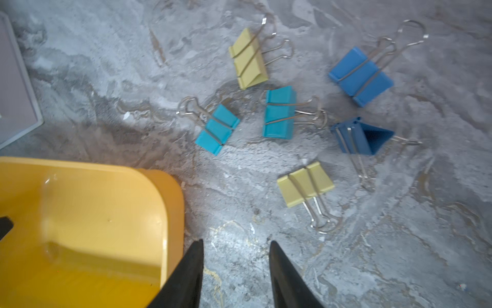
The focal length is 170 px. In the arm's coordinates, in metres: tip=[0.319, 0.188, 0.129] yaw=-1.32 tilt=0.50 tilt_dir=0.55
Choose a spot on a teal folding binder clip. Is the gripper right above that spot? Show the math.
Teal folding binder clip: pixel (223, 122)
Going straight down, the gripper lands at: (252, 198)
Error right in the image ≈ -0.034 m
Error up in the image ≈ 0.084 m
Image right, in the arm's axes = (cos(yaw), sin(yaw)) = (cos(-1.32), sin(-1.32)) = (0.248, -0.969)
Image up, in the arm's axes = (-sin(yaw), cos(yaw)) = (0.969, 0.248)
Move = error right * image right + error up * image up = -0.034 * (0.248, -0.969) + 0.084 * (0.969, 0.248) = (0.073, 0.054) m
Target = tip + move = (0.319, 0.188) + (0.073, 0.054) = (0.392, 0.242) m
Distance to move = sqrt(0.073^2 + 0.054^2) = 0.091 m
Lined up (within 0.02 m)? 0.091 >= 0.02, so no
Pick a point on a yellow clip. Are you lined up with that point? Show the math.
Yellow clip: pixel (291, 195)
Going straight down, the gripper lands at: (252, 198)
Error right in the image ≈ 0.042 m
Error up in the image ≈ 0.009 m
Image right, in the arm's axes = (cos(yaw), sin(yaw)) = (cos(-1.32), sin(-1.32)) = (0.248, -0.969)
Image up, in the arm's axes = (-sin(yaw), cos(yaw)) = (0.969, 0.248)
Move = error right * image right + error up * image up = 0.042 * (0.248, -0.969) + 0.009 * (0.969, 0.248) = (0.019, -0.038) m
Target = tip + move = (0.319, 0.188) + (0.019, -0.038) = (0.338, 0.150) m
Distance to move = sqrt(0.019^2 + (-0.038)^2) = 0.042 m
Lined up (within 0.02 m)? 0.042 >= 0.02, so no
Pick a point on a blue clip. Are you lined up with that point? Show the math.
Blue clip: pixel (364, 138)
Going straight down, the gripper lands at: (252, 198)
Error right in the image ≈ 0.100 m
Error up in the image ≈ 0.063 m
Image right, in the arm's axes = (cos(yaw), sin(yaw)) = (cos(-1.32), sin(-1.32)) = (0.248, -0.969)
Image up, in the arm's axes = (-sin(yaw), cos(yaw)) = (0.969, 0.248)
Move = error right * image right + error up * image up = 0.100 * (0.248, -0.969) + 0.063 * (0.969, 0.248) = (0.086, -0.081) m
Target = tip + move = (0.319, 0.188) + (0.086, -0.081) = (0.405, 0.107) m
Distance to move = sqrt(0.086^2 + (-0.081)^2) = 0.118 m
Lined up (within 0.02 m)? 0.118 >= 0.02, so no
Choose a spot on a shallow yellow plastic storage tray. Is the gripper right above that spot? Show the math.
Shallow yellow plastic storage tray: pixel (91, 247)
Going straight down, the gripper lands at: (252, 198)
Error right in the image ≈ -0.227 m
Error up in the image ≈ -0.075 m
Image right, in the arm's axes = (cos(yaw), sin(yaw)) = (cos(-1.32), sin(-1.32)) = (0.248, -0.969)
Image up, in the arm's axes = (-sin(yaw), cos(yaw)) = (0.969, 0.248)
Move = error right * image right + error up * image up = -0.227 * (0.248, -0.969) + (-0.075) * (0.969, 0.248) = (-0.129, 0.201) m
Target = tip + move = (0.319, 0.188) + (-0.129, 0.201) = (0.190, 0.389) m
Distance to move = sqrt((-0.129)^2 + 0.201^2) = 0.239 m
Lined up (within 0.02 m)? 0.239 >= 0.02, so no
